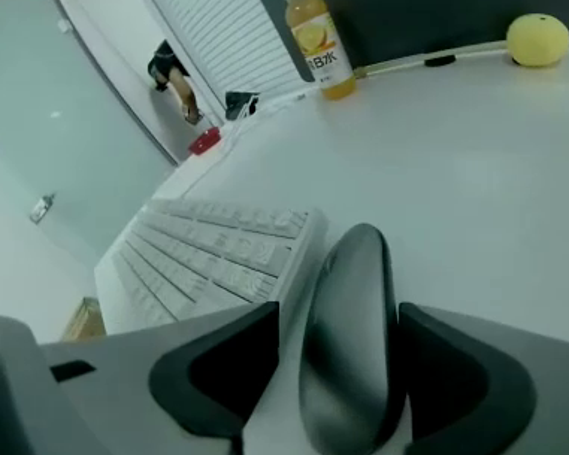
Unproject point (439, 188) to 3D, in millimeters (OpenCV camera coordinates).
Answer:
(109, -26, 133)

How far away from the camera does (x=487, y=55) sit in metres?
0.18

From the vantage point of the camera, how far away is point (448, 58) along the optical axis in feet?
0.74

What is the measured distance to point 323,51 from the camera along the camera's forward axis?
0.893 ft

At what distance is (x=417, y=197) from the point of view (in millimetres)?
141

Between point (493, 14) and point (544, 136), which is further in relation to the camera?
point (493, 14)

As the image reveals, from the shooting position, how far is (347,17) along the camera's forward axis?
0.27 metres

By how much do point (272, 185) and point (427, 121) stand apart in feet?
0.60

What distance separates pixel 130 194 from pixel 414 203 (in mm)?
1522

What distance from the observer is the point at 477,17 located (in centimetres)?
15.7

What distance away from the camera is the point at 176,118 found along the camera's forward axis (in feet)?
5.09

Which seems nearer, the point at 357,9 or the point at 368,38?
the point at 357,9

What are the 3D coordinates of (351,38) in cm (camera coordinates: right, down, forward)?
(10.1, -32.5, 29.5)

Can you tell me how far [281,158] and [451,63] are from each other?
11.74 inches

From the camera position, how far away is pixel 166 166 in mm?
1370

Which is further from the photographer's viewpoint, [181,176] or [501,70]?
[181,176]

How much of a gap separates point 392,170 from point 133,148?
1.50 meters
